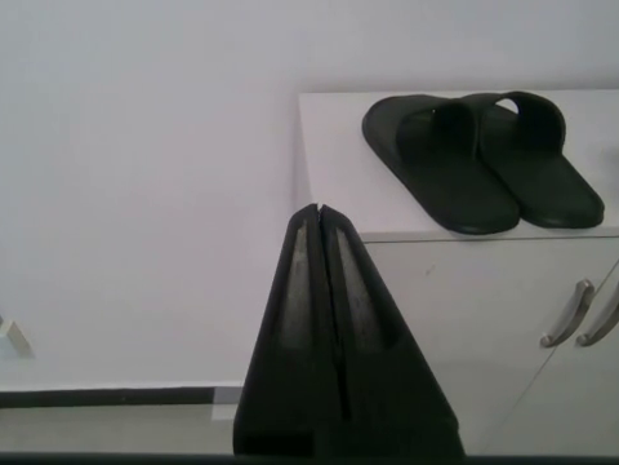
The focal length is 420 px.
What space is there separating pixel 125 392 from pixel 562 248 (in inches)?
30.35

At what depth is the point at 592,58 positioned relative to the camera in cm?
49.5

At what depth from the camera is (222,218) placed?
560 mm

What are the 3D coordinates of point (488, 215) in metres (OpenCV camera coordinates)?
(0.116, -0.011, 0.281)

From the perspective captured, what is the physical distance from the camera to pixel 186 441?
0.782 meters

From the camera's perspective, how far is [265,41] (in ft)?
1.429

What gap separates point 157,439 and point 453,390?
0.609 m

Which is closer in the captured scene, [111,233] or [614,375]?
[614,375]

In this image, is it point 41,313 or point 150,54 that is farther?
point 41,313

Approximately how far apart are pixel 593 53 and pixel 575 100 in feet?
0.208

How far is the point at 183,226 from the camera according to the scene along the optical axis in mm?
562

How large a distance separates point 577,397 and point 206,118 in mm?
507

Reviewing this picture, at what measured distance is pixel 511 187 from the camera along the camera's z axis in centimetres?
30.5

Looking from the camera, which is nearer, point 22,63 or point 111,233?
point 22,63

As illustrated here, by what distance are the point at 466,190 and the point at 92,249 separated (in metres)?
0.499

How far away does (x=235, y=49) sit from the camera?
0.437 metres

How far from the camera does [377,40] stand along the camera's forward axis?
0.450m

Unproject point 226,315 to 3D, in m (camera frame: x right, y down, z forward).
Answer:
(-0.138, 0.137, 0.680)

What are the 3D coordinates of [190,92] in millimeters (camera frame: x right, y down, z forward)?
(-132, -155, 457)

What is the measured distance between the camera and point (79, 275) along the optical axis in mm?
597

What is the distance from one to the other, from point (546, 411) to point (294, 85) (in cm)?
45.7
